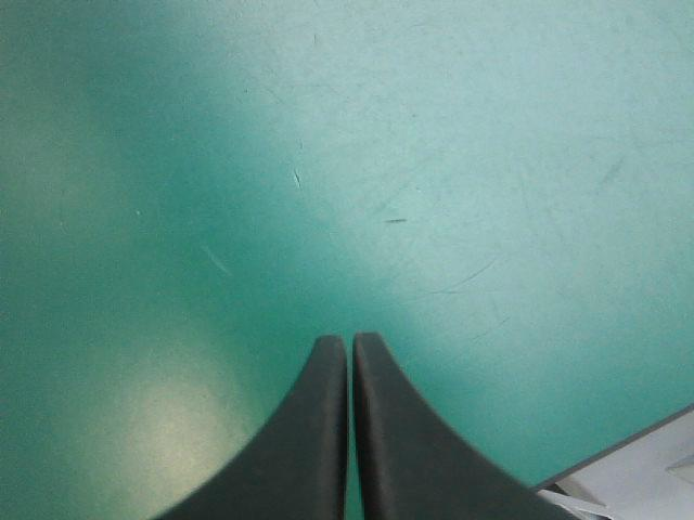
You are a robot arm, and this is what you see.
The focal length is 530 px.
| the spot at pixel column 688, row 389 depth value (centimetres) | 23.4 |
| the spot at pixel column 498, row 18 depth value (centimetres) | 26.3 |
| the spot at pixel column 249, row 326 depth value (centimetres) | 25.0 |
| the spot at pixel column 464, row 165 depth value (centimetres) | 25.4 |
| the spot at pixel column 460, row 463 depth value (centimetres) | 7.0 |
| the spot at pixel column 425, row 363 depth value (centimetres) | 24.3 |
